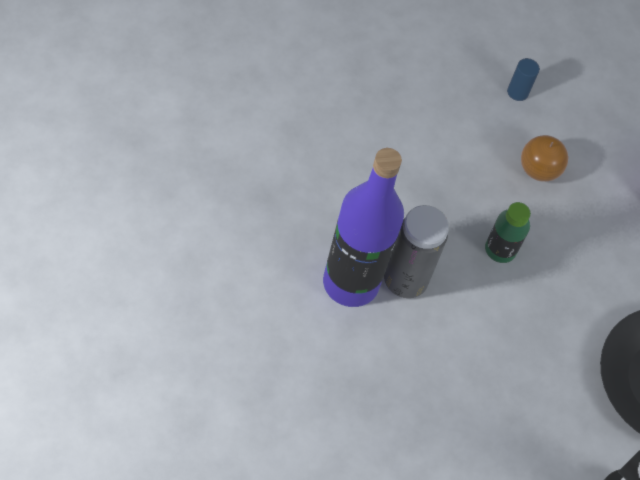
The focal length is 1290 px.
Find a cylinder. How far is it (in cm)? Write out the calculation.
Pixel: (523, 79)
Opposite edges: (515, 99), (531, 59)
Span in pixels = sqrt((531 - 515)^2 + (99 - 59)^2) = 43 px
Real span ≈ 6.5 cm
Depth = focal length * real span / span in pixels = 1290 * 6.5 / 43 = 195.0 cm
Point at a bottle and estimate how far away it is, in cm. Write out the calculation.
Pixel: (365, 234)
Opposite edges: (338, 217), (397, 236)
Span in pixels = sqrt((397 - 338)^2 + (236 - 217)^2) = 62 px
Real span ≈ 7.4 cm
Depth = focal length * real span / span in pixels = 1290 * 7.4 / 62 = 154.0 cm
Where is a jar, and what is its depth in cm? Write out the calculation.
Pixel: (416, 251)
Opposite edges: (395, 244), (438, 259)
Span in pixels = sqrt((438 - 395)^2 + (259 - 244)^2) = 46 px
Real span ≈ 5.6 cm
Depth = focal length * real span / span in pixels = 1290 * 5.6 / 46 = 157.0 cm
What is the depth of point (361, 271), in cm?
160.1
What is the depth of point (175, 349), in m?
1.630
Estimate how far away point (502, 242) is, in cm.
170.4
